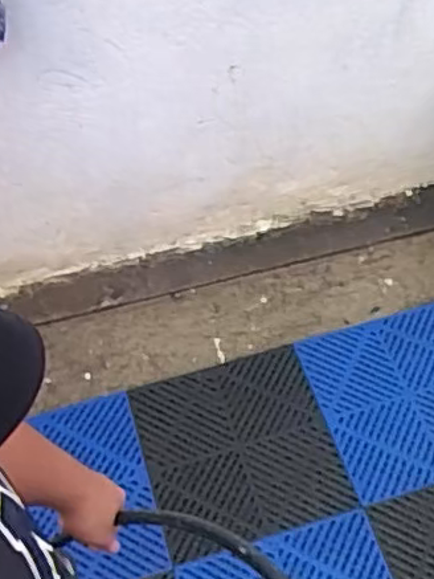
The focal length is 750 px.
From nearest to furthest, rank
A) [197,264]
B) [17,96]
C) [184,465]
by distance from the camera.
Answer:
[17,96] → [184,465] → [197,264]

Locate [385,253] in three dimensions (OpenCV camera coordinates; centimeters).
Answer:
(43.8, -9.4, 195.4)

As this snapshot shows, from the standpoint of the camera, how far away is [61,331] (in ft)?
6.005

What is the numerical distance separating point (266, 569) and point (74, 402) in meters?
1.164

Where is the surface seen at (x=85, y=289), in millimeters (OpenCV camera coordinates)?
(-332, 0, 1875)

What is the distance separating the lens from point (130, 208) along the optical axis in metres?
1.794

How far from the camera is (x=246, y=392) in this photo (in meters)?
1.712

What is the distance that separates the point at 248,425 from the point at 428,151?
862 millimetres

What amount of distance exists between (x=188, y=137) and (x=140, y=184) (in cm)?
16.3

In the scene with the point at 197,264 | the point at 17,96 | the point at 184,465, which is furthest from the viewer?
the point at 197,264

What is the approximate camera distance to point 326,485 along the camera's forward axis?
158.6cm

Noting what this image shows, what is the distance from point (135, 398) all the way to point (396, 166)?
902mm

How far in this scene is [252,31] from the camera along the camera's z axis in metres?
1.524

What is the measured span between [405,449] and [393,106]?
793mm

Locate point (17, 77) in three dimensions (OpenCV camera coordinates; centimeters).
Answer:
(-38.2, -40.7, 141.3)

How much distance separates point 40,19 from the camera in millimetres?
1327

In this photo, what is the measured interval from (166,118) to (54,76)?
28.5cm

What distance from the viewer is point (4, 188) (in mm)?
1644

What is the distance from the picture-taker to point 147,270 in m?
1.916

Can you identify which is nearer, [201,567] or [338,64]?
[201,567]

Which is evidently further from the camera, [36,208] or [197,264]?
[197,264]

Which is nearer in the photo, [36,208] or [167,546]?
[167,546]

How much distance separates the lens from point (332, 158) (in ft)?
6.098
